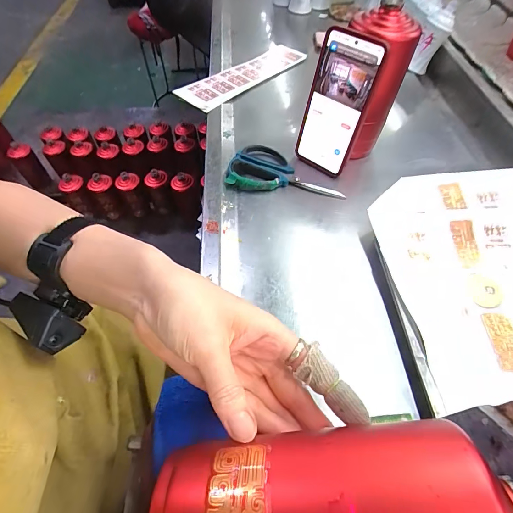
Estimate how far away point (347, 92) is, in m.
0.423
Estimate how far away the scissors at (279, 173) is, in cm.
46.2
